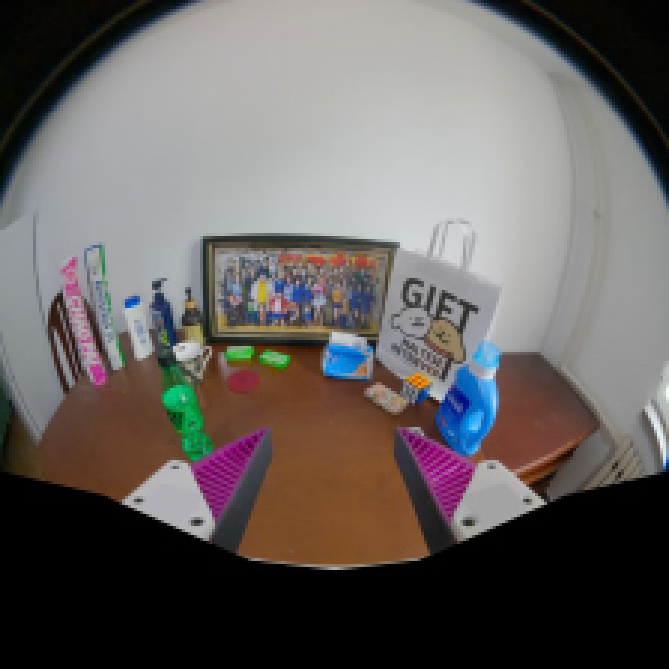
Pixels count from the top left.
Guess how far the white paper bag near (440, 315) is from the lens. 23.9in
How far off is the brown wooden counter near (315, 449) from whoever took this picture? 19.8in
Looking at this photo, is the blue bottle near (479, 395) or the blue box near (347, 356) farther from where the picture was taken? The blue box
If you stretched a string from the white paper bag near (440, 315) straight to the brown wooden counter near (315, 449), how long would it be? 16.8in
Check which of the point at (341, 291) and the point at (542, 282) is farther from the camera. The point at (542, 282)
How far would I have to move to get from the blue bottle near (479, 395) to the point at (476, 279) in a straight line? 9.9in
